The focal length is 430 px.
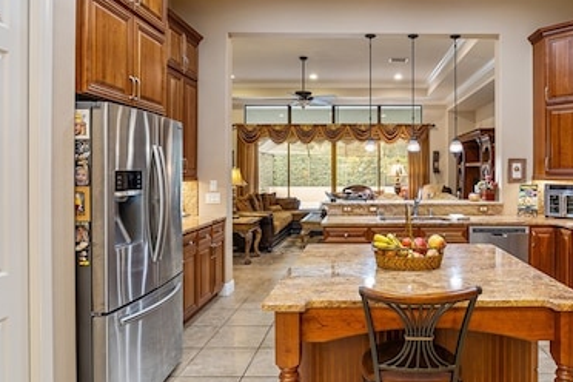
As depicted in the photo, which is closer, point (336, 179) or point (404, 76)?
point (404, 76)

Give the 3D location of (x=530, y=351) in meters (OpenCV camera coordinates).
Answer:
(1.24, 0.81, 2.08)

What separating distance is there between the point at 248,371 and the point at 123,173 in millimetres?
1712

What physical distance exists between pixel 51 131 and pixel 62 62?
1.22ft

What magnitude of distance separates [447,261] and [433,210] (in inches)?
106

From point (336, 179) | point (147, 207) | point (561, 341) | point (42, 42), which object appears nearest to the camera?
point (561, 341)

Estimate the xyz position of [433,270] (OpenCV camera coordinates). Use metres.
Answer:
(0.77, 0.41, 2.17)

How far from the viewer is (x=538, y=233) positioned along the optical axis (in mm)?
4091

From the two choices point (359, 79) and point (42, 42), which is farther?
point (359, 79)

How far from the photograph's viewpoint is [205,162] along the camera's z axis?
16.5ft

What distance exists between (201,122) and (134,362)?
116 inches

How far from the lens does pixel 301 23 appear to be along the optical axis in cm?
481

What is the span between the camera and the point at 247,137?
10683 mm

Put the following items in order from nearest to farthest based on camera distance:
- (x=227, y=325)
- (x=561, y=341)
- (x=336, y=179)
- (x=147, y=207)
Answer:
1. (x=561, y=341)
2. (x=147, y=207)
3. (x=227, y=325)
4. (x=336, y=179)

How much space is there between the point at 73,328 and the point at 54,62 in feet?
4.39

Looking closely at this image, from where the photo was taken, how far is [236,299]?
504 cm

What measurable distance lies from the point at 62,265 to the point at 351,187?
8739mm

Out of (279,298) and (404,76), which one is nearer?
(279,298)

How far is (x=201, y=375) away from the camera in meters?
3.22

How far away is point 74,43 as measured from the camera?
93.3 inches

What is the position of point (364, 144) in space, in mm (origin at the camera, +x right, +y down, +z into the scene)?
(2028, -1206, 10795)

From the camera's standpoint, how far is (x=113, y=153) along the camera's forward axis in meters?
2.42

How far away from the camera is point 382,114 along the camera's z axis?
10.7 metres
